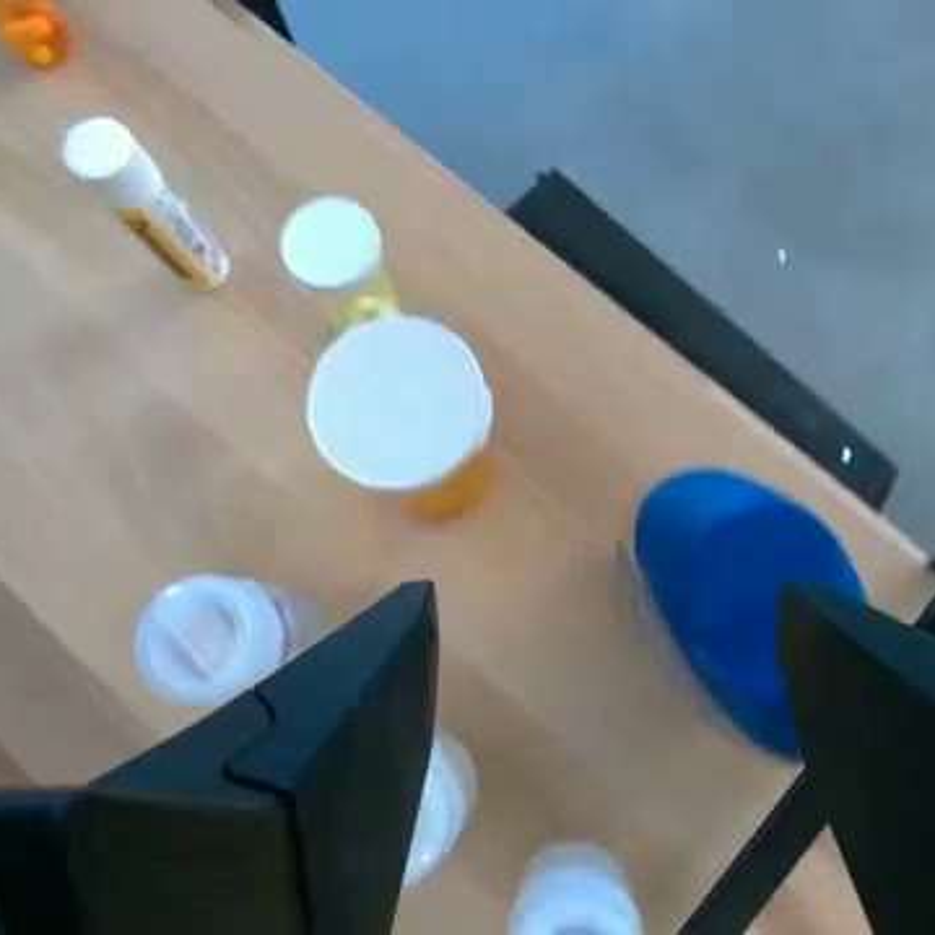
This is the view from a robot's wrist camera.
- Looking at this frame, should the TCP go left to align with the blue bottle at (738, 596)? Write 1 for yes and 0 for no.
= 0
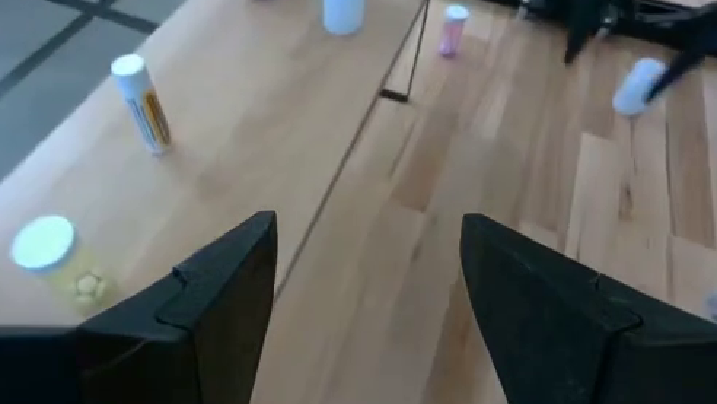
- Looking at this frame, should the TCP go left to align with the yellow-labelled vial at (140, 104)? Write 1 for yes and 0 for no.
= 1
